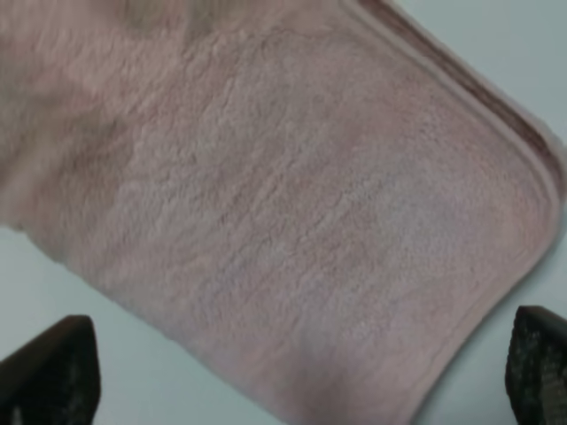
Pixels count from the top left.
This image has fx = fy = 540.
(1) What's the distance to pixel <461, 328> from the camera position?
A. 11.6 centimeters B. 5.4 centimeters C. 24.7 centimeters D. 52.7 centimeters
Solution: C.
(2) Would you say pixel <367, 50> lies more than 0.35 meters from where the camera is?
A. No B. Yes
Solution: A.
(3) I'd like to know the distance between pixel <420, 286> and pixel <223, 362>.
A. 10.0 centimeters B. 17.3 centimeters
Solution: A.
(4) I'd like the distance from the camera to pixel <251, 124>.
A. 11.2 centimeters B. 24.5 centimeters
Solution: B.
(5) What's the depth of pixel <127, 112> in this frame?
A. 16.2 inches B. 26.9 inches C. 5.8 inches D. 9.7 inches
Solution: D.
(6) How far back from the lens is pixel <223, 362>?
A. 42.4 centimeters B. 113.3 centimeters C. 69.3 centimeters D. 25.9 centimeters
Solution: D.
